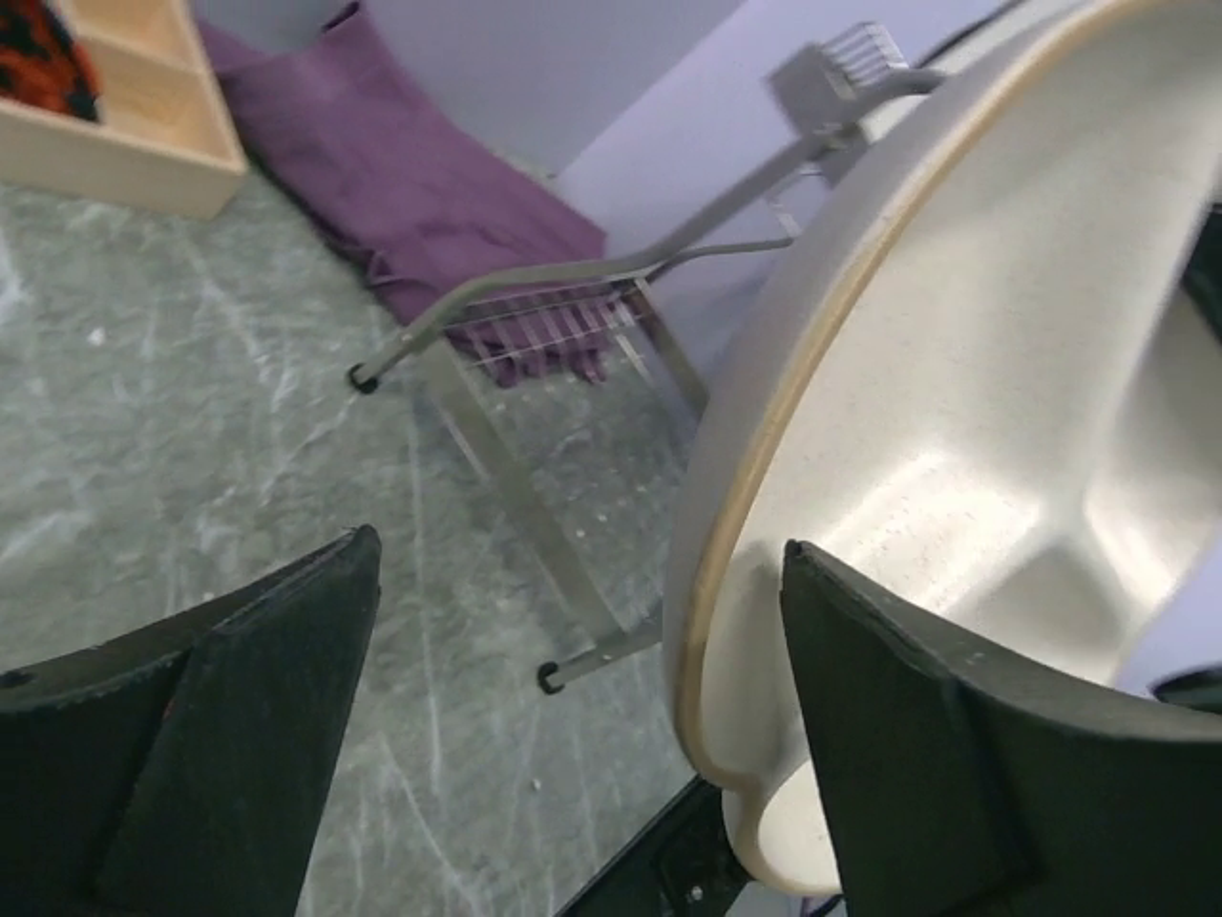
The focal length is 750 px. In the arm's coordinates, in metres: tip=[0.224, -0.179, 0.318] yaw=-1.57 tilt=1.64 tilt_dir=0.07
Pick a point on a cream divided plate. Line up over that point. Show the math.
Cream divided plate: at (969, 383)
Where the gripper would land: (47, 866)
Error right in the picture ≈ 0.046 m
Error up in the picture ≈ 0.034 m
Picture right, in the arm's axes = (cos(yaw), sin(yaw)) = (cos(-1.57), sin(-1.57)) = (0.001, -1.000)
Picture up, in the arm's axes = (-sin(yaw), cos(yaw)) = (1.000, 0.001)
Move = error right × picture right + error up × picture up = 0.046 × (0.001, -1.000) + 0.034 × (1.000, 0.001) = (0.034, -0.046) m
Target = tip + move = (0.224, -0.179) + (0.034, -0.046) = (0.258, -0.225) m
Length of the move = √(0.034² + (-0.046)²) = 0.057 m
Already lined up (within 0.02 m)? 0.057 ≥ 0.02, so no
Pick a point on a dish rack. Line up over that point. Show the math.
Dish rack: at (837, 81)
Where the gripper would land: (47, 866)
Error right in the picture ≈ 0.083 m
Error up in the picture ≈ 0.298 m
Picture right, in the arm's axes = (cos(yaw), sin(yaw)) = (cos(-1.57), sin(-1.57)) = (0.001, -1.000)
Picture up, in the arm's axes = (-sin(yaw), cos(yaw)) = (1.000, 0.001)
Move = error right × picture right + error up × picture up = 0.083 × (0.001, -1.000) + 0.298 × (1.000, 0.001) = (0.298, -0.083) m
Target = tip + move = (0.224, -0.179) + (0.298, -0.083) = (0.522, -0.262) m
Length of the move = √(0.298² + (-0.083)²) = 0.309 m
Already lined up (within 0.02 m)? 0.309 ≥ 0.02, so no
